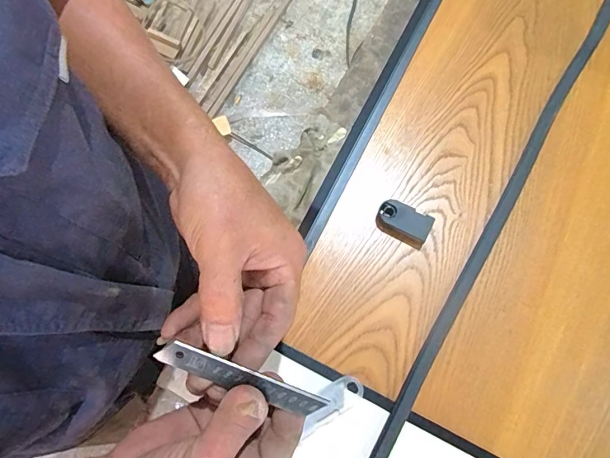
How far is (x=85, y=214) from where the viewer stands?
0.246m

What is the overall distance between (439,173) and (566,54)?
7.70 inches

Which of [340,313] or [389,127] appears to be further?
[389,127]

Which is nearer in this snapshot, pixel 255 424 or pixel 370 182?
pixel 255 424

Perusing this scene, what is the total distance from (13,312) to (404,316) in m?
0.288

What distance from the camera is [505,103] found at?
0.436 m

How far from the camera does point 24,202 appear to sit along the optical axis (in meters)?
0.217

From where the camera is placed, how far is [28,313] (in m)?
0.239

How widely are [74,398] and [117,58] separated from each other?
0.249 metres

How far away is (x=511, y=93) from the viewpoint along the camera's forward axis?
0.439 meters

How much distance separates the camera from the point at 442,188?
1.349 ft

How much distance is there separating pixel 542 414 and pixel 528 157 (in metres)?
0.236

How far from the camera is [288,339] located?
1.217 ft

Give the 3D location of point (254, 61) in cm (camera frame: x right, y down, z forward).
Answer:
(-18.6, -62.2, 156.6)

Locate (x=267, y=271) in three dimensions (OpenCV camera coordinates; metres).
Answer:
(-0.023, 0.026, 0.263)

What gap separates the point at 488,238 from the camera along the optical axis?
15.68 inches

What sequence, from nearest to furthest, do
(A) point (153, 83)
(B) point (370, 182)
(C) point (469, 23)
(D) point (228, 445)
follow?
(D) point (228, 445), (A) point (153, 83), (B) point (370, 182), (C) point (469, 23)

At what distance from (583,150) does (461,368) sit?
0.250 meters

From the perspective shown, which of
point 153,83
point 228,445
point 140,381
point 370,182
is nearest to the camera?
point 228,445

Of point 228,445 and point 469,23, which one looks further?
point 469,23

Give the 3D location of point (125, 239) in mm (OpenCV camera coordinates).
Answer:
(-123, 7, 288)

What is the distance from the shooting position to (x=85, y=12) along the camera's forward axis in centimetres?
29.4

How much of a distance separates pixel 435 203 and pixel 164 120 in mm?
258
